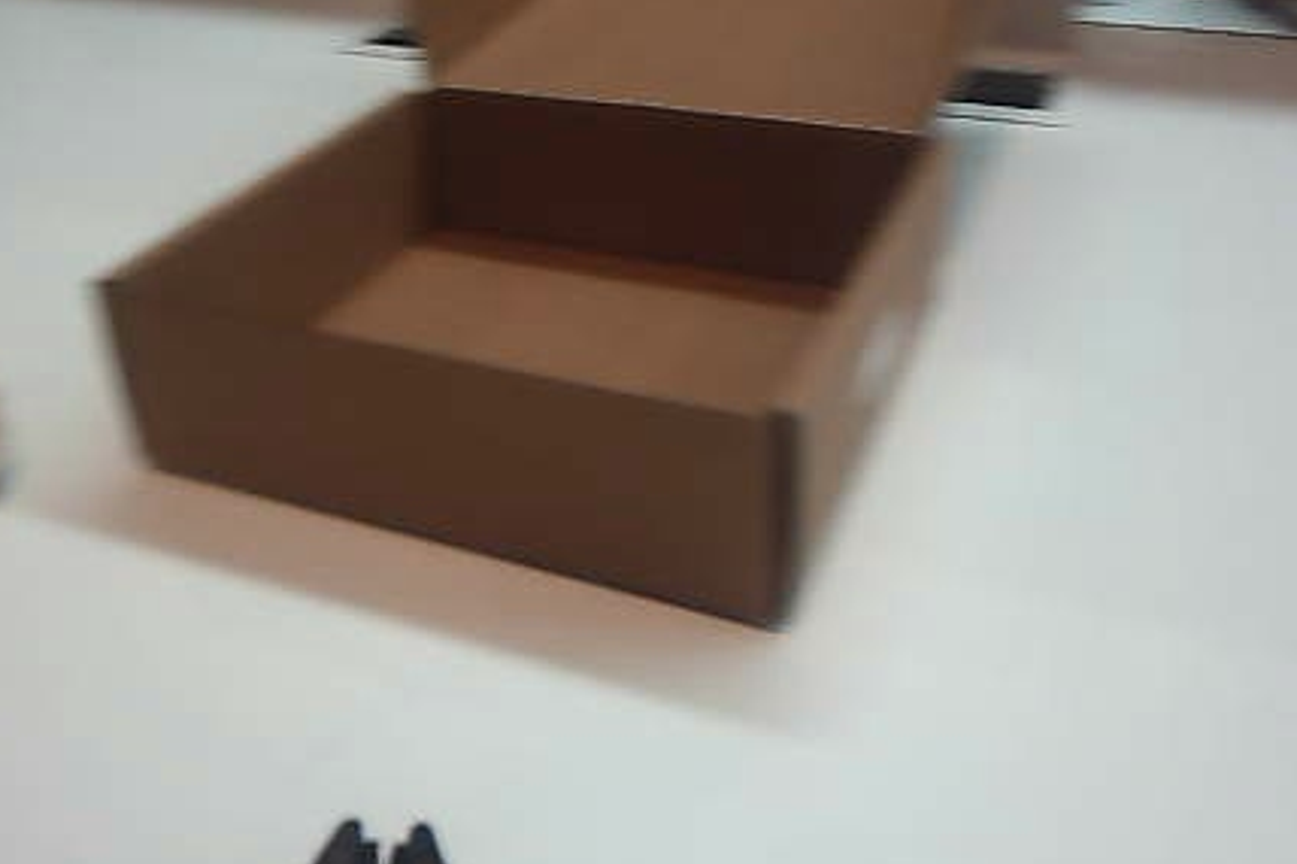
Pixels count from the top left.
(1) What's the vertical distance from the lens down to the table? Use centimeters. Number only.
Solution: 23.5
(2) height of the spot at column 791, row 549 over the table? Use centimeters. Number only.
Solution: 2.6
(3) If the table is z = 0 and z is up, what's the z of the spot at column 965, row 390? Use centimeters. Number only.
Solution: 0.0
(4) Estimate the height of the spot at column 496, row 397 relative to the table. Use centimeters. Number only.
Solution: 5.4
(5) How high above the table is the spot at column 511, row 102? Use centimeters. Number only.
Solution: 6.0
